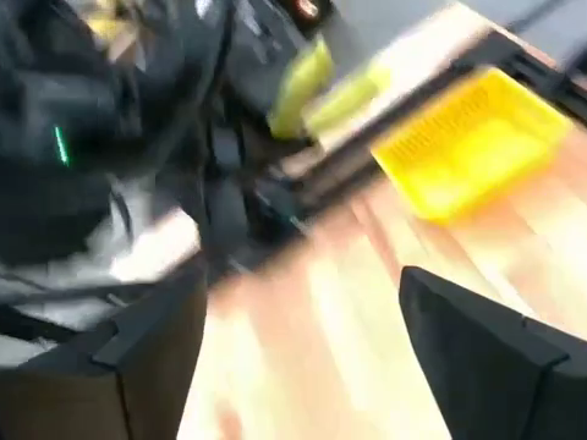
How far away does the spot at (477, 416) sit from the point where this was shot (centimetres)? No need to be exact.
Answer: 8 centimetres.
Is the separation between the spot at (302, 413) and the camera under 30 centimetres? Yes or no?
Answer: No.
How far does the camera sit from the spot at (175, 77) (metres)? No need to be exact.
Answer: 0.22 metres.
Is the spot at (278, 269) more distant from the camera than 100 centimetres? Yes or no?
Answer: No.
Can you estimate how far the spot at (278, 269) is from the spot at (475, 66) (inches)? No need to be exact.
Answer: 14 inches.
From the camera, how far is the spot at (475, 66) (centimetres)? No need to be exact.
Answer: 50 centimetres.
